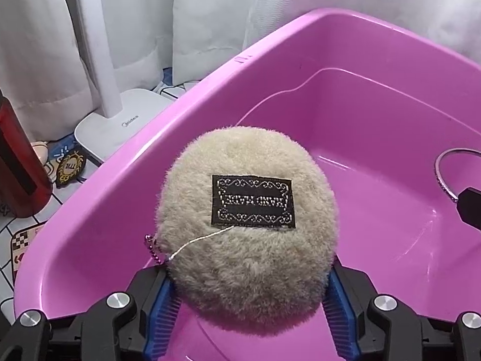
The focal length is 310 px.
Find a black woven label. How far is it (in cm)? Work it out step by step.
Location: (254, 202)
Edge pixels: (212, 200), (293, 202)
Apparent size = √((293 − 212)² + (202 − 200)²) = 81 px
Physical size ≈ 2.5 cm
Depth = focal length × physical size ÷ apparent size = 310 × 2.5 ÷ 81 = 9.6 cm
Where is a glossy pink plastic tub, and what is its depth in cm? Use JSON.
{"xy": [352, 31], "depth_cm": 28.0}
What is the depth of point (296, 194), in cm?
9.6
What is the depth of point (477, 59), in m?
0.240
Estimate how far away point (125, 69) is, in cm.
41.1
